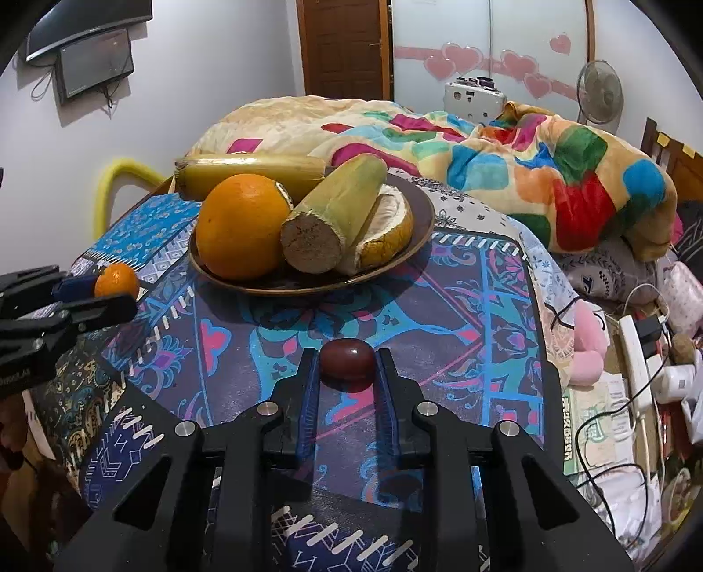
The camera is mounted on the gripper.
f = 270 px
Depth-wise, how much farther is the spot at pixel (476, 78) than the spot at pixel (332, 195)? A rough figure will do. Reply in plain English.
100 cm, approximately.
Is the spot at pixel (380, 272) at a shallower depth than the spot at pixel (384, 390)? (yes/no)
No.
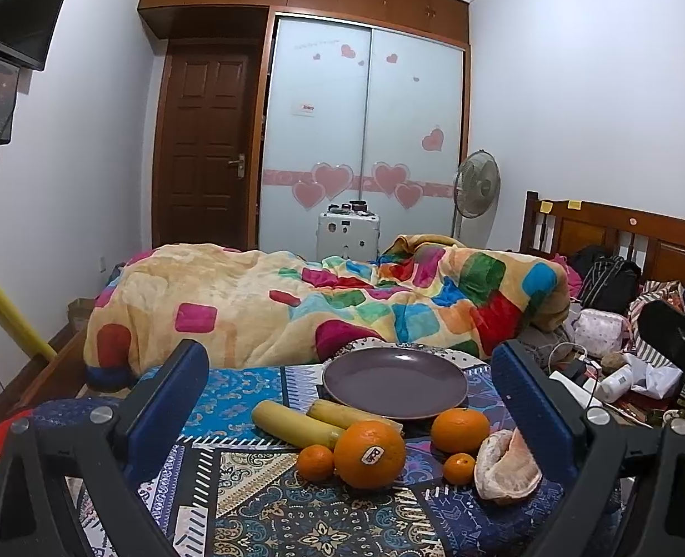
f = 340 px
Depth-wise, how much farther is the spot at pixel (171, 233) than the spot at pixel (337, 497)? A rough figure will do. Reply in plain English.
238 cm, approximately.
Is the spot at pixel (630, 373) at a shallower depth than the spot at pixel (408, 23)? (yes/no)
Yes.
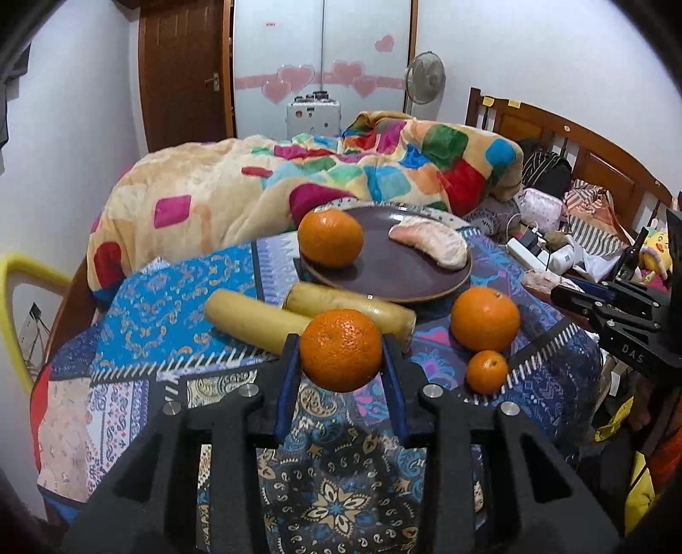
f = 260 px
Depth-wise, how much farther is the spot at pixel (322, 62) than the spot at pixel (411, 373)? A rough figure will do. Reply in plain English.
143 cm, approximately.
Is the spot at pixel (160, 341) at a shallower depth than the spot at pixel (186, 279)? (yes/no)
Yes.
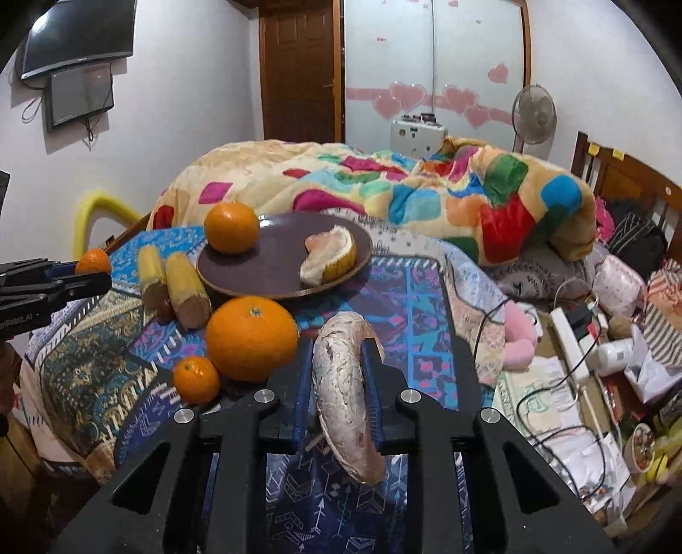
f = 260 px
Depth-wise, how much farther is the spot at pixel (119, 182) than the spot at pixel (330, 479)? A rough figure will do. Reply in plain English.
89 cm, approximately.
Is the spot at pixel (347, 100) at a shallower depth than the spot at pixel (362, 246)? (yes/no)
No.
